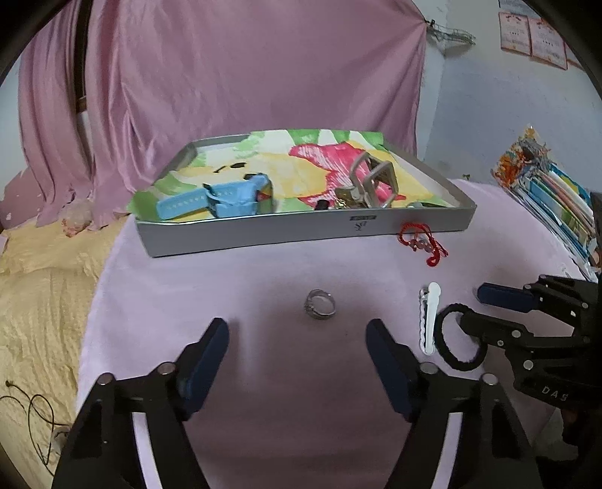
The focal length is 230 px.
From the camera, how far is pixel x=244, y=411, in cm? It's about 9.7cm away.
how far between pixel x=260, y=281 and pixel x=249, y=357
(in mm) About 57mm, straight-line.
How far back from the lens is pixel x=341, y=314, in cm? Around 14.4cm.
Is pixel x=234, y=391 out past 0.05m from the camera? Yes
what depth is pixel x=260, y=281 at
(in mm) The depth is 159mm.
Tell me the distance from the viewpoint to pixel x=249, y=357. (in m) That's 0.119m.
